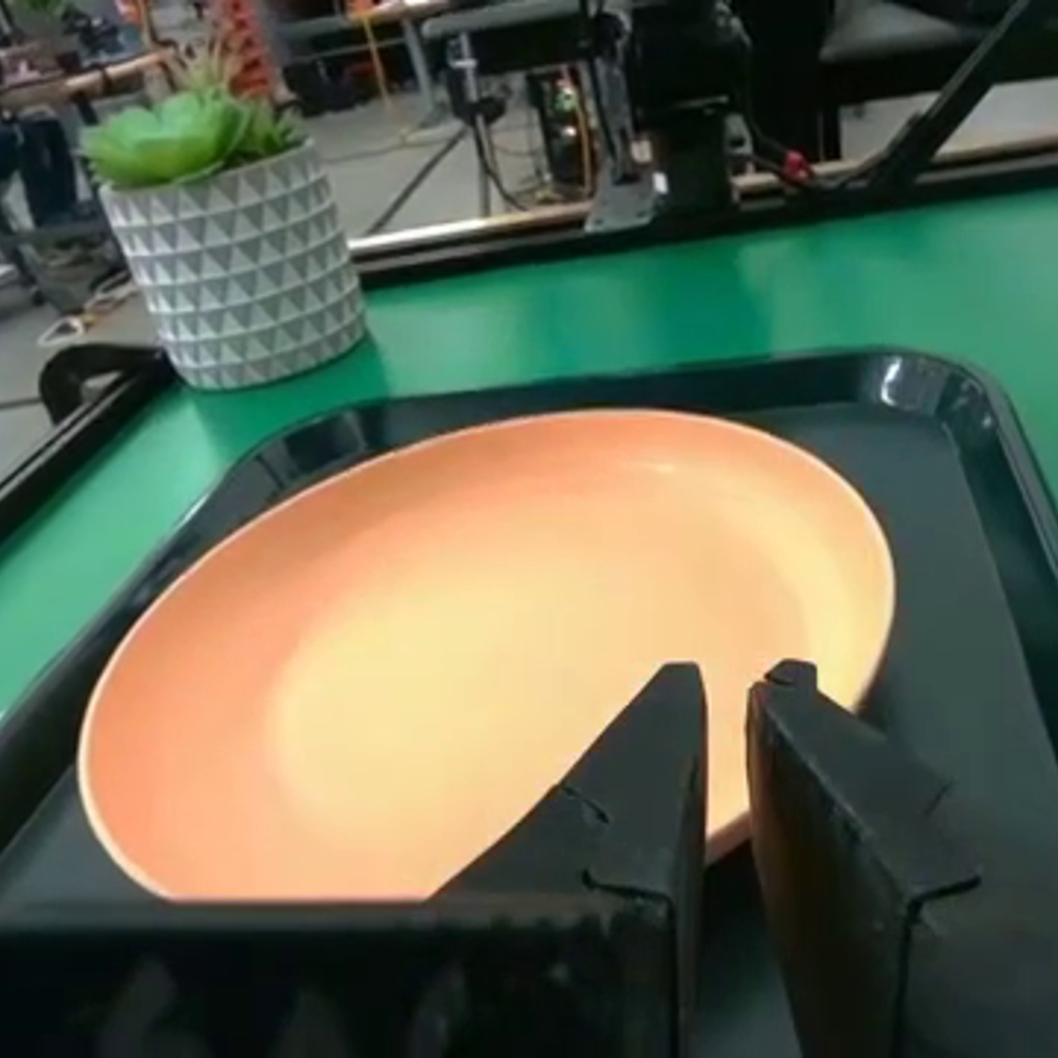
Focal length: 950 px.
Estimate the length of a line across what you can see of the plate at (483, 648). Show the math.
Actual size ≈ 25.7 cm
Edges: (88, 708), (895, 600)
Size in pixels = √((895 − 88)² + (708 − 600)²) = 814 px
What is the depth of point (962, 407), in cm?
45.3
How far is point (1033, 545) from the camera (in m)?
0.34
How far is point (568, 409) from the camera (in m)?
0.52
